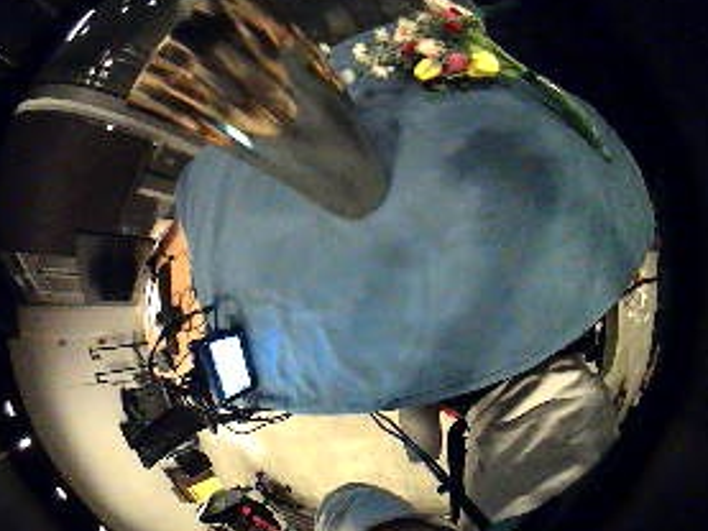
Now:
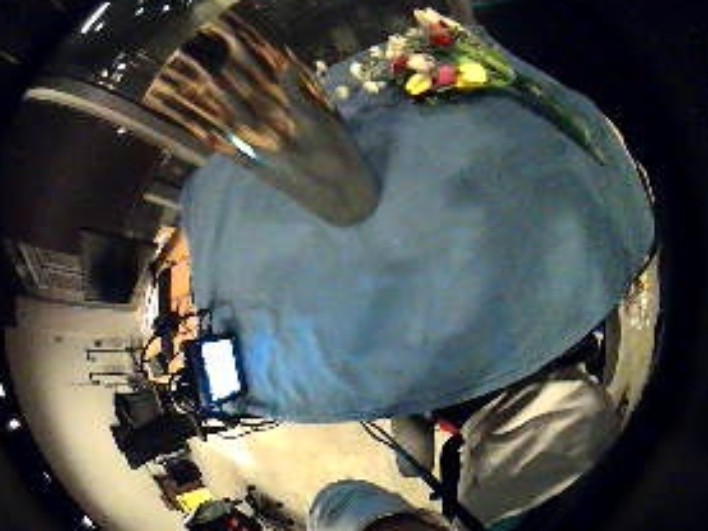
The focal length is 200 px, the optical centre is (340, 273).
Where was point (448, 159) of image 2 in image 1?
[456, 150]
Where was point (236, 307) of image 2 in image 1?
[241, 304]
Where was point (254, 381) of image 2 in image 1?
[264, 376]
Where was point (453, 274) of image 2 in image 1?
[461, 269]
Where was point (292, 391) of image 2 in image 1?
[303, 385]
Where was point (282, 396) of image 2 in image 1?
[293, 390]
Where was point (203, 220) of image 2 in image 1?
[200, 214]
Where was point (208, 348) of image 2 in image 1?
[216, 347]
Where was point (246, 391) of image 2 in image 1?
[256, 385]
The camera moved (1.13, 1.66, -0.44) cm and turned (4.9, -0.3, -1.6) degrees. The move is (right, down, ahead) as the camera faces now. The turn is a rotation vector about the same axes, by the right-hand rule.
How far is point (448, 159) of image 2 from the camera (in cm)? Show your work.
Match in image 1: (456, 150)
Lens distortion: too large to triangulate
Depth by eye ≈ 22.9 cm
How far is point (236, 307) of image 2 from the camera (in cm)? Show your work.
Match in image 1: (241, 304)
Lens distortion: too large to triangulate
Depth by eye ≈ 36.4 cm
